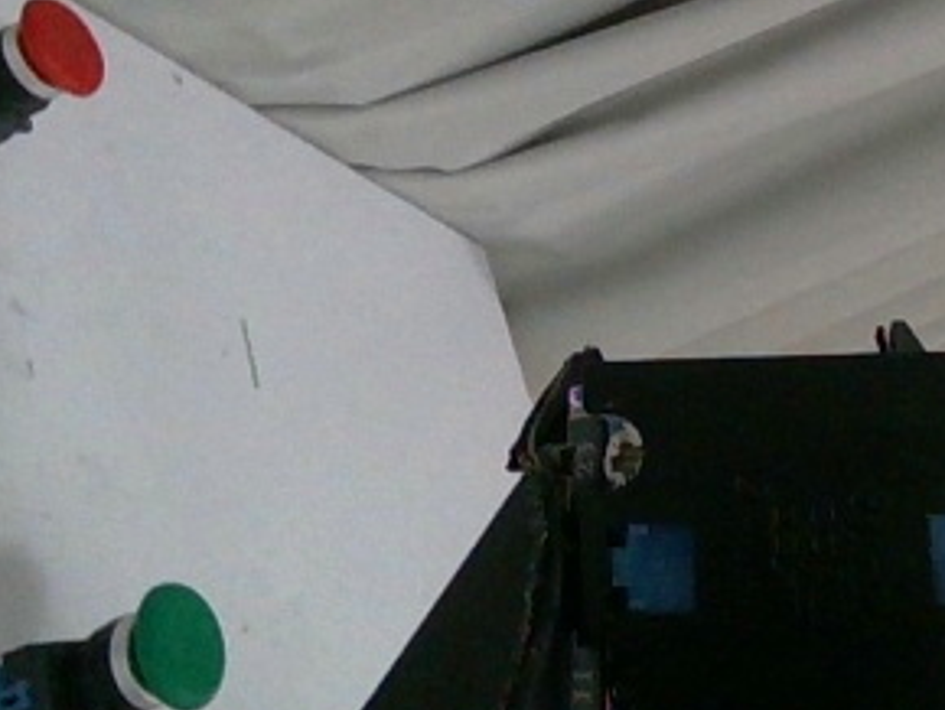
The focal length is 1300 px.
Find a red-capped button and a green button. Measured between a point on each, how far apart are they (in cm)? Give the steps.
Red-capped button: pixel (60, 50), depth ~ 45.3 cm
Green button: pixel (177, 639), depth ~ 38.8 cm
Gap across the image ~ 19.6 cm
Depth gap = 45.3 - 38.8 = 6.5 cm
Distance = sqrt(gap across the image**2 + depth gap**2) = sqrt(19.6**2 + 6.5**2) = 20.6 cm
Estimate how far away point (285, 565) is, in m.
0.59
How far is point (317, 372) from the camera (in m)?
0.70
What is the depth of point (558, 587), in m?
0.08
